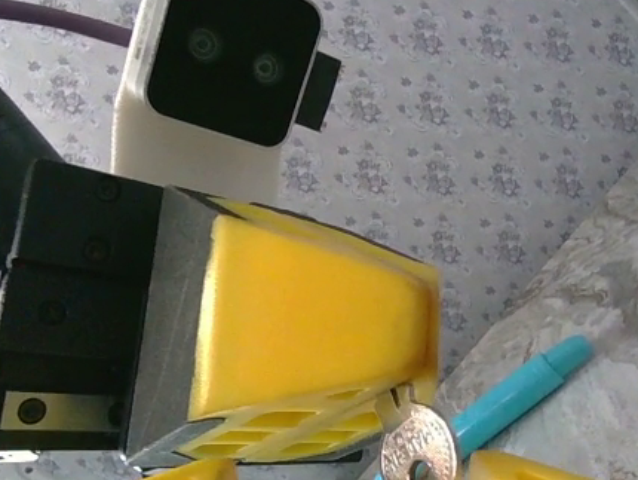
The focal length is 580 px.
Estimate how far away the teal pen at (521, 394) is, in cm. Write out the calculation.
Actual size ≈ 3.3 cm
Endpoints: (507, 376), (532, 408)
Size in the image = √((532 − 507)² + (408 − 376)²) = 41 px
Depth = focal length × actual size ÷ size in the image = 580 × 3.3 ÷ 41 = 46.7 cm
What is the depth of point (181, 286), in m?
0.10
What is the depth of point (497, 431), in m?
0.50
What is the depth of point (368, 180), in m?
0.68
